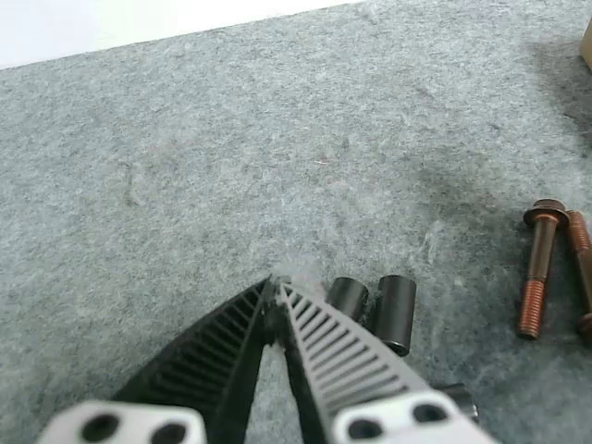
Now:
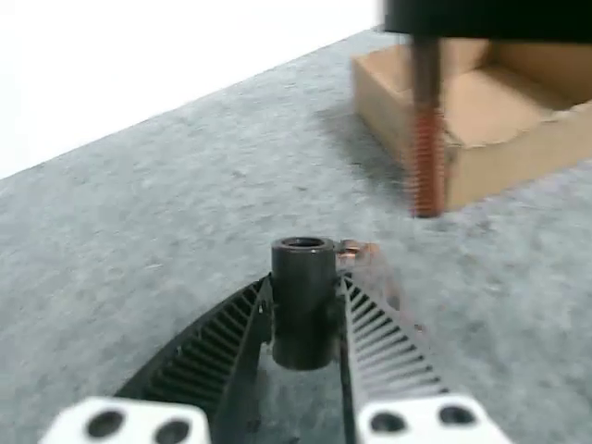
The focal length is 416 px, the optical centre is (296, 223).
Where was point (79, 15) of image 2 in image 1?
out of view
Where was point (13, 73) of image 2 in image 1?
out of view
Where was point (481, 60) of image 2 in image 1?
out of view
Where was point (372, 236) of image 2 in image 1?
[575, 204]
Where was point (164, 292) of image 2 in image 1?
[325, 193]
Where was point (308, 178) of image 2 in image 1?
[505, 118]
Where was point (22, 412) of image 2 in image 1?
[179, 260]
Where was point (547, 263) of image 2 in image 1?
out of view
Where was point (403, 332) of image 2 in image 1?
on the gripper
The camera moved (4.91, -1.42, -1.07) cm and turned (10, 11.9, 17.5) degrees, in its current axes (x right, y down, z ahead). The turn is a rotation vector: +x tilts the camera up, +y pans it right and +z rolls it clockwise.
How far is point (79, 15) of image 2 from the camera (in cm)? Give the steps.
Match in image 1: out of view, so can't triangulate
Depth: about 36.6 cm
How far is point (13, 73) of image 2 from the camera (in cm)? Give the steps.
Match in image 1: out of view, so can't triangulate
Depth: about 36.7 cm
